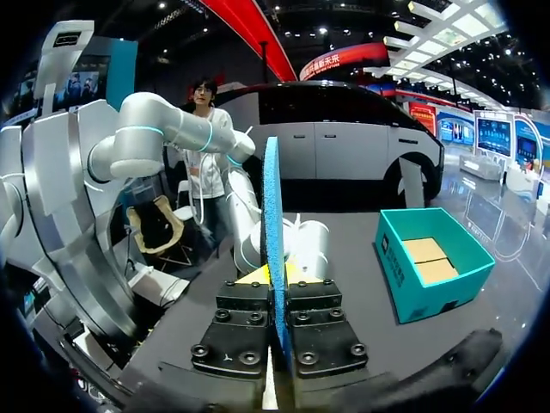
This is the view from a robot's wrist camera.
### distance camera the point at (371,280)
Answer in centimetres.
approx. 46.0 cm

### Which one is closer to the lens, the point at (192,324) or the point at (383,76), in this image?
the point at (192,324)

### Work out how far the point at (235,74) is from the camera's viewpoint. Answer in centimetres.
approx. 483.3 cm

### Where along the depth axis is the point at (263,148), counting from the camera? Answer in centimetres.
approx. 267.3 cm

### Give an estimate of the distance between the point at (371,280) and the point at (243,305). Answer in centimetres.
approx. 52.2 cm

### Can you tell how far the point at (243,305) is from the camera? Answer in centimetres.
approx. 7.7 cm

### How far away does the point at (404,295) sit from the point where this was shot? Answer in centimetres.
approx. 31.3 cm

### Calculate the distance from the point at (404,295) to the point at (383,76). Answer in centimetres.
approx. 634.4 cm

